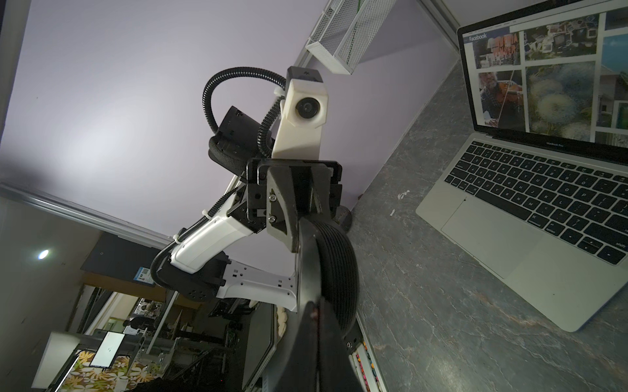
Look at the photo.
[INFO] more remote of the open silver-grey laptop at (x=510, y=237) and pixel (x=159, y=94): pixel (x=159, y=94)
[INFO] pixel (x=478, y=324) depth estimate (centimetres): 34.9
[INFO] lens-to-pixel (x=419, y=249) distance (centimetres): 48.8
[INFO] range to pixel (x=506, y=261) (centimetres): 34.6
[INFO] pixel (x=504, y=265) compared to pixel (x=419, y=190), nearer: pixel (x=504, y=265)
